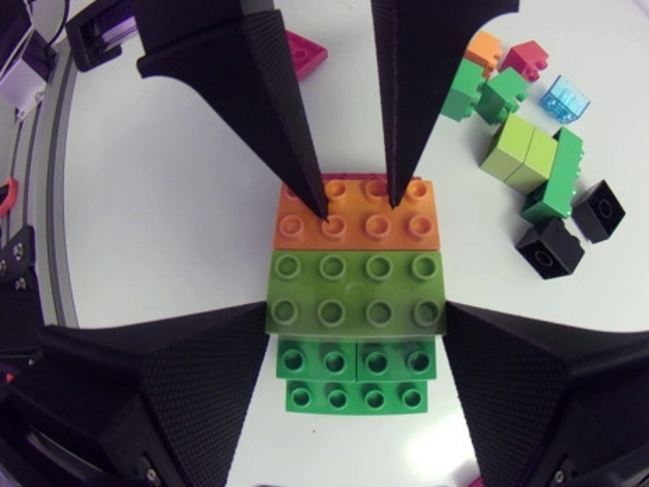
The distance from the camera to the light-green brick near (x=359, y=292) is 5 in.
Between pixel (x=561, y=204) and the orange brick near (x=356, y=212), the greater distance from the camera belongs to pixel (x=561, y=204).
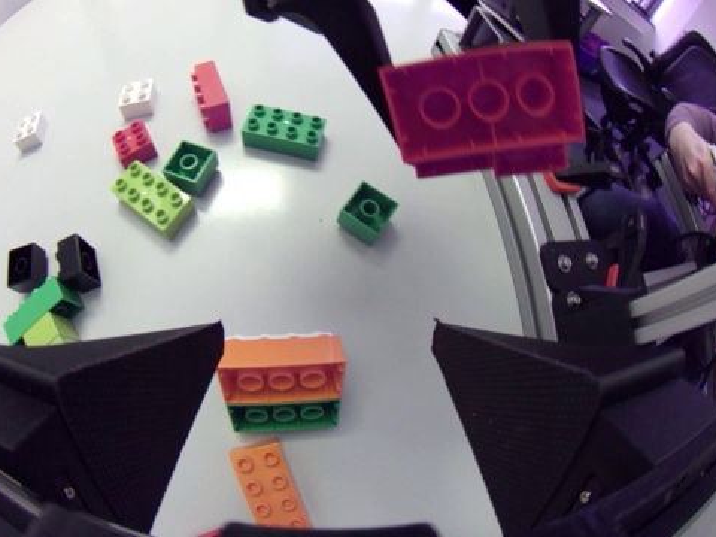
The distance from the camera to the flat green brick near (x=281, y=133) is 10 in.
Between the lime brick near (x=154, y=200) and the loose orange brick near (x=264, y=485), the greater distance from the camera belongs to the lime brick.
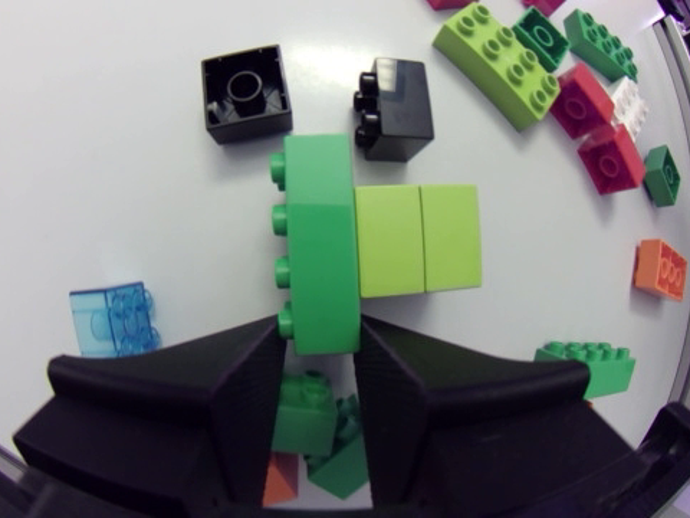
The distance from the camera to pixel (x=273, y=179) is 4 in.
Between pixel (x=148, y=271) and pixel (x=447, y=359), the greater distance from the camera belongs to pixel (x=148, y=271).
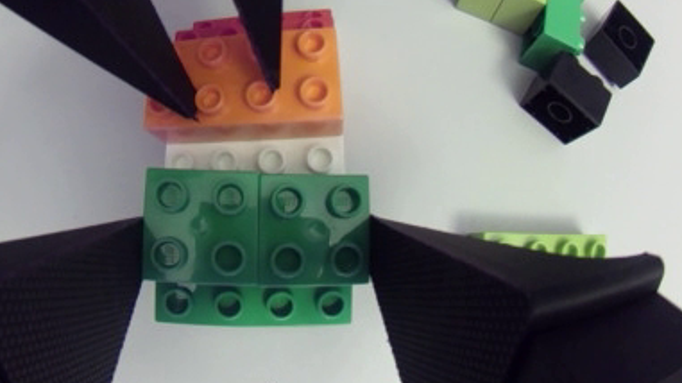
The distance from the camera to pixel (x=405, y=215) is 7 in.
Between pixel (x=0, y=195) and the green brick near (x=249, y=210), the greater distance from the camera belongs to pixel (x=0, y=195).
